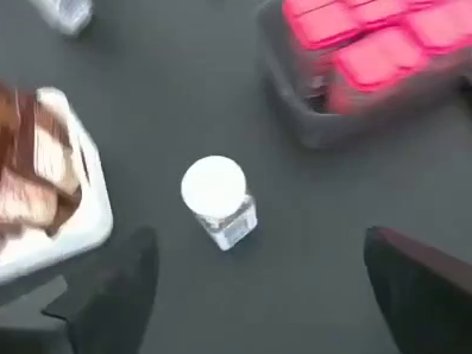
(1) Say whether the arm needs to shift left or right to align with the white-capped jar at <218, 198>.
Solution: left
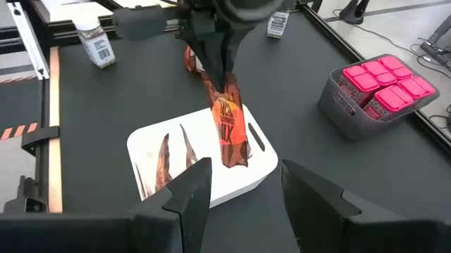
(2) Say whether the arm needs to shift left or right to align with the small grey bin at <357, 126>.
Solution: right
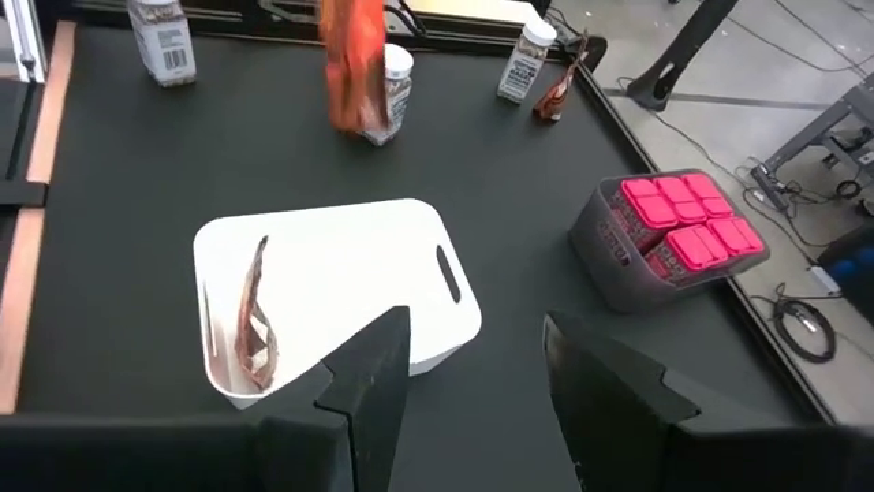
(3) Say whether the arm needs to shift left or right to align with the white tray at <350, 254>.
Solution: left
